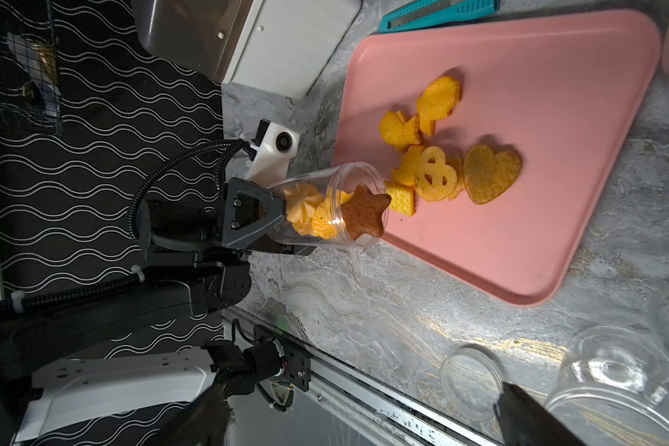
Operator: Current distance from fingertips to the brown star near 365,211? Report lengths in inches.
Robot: 6.0
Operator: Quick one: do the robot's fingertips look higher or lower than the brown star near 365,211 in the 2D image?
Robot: lower
